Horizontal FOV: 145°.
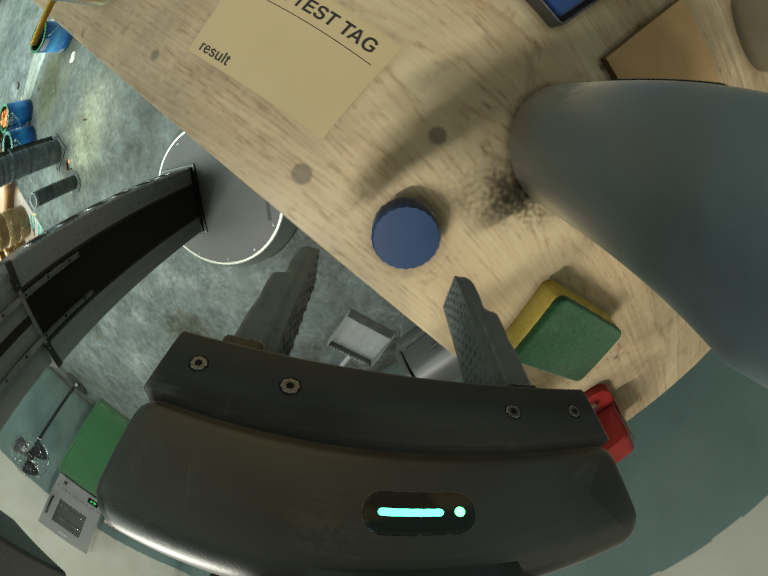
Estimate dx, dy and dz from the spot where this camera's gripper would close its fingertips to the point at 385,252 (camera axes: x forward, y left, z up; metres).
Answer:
(0.032, -0.001, 0.017)

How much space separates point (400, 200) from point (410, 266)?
42 mm

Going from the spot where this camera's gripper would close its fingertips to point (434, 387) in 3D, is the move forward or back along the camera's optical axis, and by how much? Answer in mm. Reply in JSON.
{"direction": "back", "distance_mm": 87}

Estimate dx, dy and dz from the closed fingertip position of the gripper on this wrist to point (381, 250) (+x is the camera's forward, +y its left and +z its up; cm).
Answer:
(3.2, 0.2, 1.8)

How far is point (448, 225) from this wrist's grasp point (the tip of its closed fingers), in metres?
0.071

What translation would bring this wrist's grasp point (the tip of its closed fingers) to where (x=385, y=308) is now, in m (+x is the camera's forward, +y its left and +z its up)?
(1.171, -0.006, -0.094)

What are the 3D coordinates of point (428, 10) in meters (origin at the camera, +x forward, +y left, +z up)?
(0.124, -0.026, 0.162)

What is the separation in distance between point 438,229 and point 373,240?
40 millimetres

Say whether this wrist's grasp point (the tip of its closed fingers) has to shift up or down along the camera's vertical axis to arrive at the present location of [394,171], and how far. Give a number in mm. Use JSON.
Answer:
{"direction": "up", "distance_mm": 67}

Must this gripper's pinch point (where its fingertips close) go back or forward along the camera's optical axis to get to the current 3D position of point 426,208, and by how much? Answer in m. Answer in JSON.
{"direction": "forward", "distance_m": 0.026}

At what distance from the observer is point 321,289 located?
1.274 m

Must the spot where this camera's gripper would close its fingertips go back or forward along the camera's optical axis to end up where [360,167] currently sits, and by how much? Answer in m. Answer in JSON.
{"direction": "forward", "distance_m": 0.024}

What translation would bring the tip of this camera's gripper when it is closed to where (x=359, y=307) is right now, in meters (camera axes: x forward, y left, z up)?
(1.169, 0.107, -0.090)

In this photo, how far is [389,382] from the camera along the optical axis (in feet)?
0.211

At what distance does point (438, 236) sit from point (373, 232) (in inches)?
1.54

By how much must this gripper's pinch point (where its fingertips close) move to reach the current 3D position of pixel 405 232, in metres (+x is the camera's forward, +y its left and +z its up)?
(0.026, -0.013, 0.028)

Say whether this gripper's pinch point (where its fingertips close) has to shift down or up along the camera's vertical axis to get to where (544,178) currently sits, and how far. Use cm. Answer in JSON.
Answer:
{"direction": "up", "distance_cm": 5.1}

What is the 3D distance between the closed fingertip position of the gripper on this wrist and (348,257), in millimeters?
63

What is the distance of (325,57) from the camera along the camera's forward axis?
0.456 feet

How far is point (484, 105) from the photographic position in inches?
6.08
